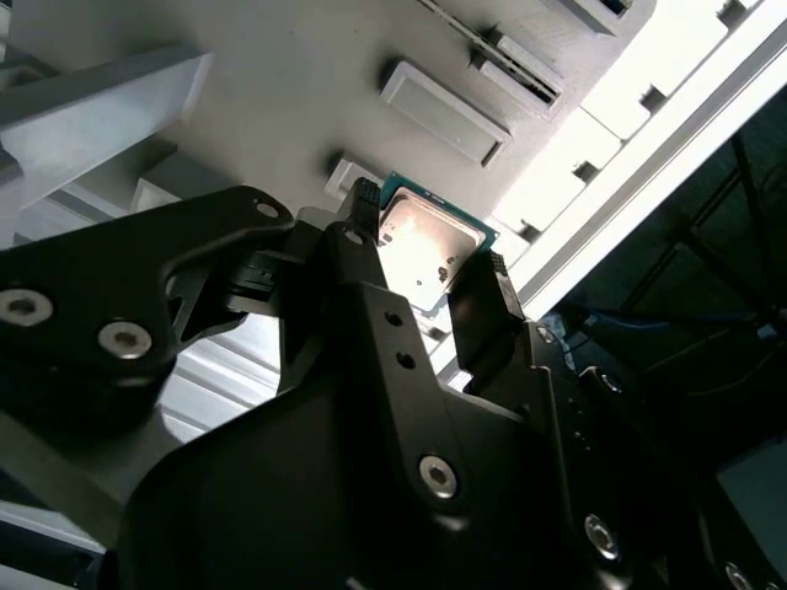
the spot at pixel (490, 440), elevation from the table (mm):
166
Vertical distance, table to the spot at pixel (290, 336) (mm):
136
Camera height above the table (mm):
219
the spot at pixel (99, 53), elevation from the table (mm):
0
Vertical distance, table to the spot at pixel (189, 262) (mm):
146
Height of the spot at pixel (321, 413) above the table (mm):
169
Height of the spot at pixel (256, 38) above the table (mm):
0
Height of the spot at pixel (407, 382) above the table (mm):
165
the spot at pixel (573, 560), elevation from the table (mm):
187
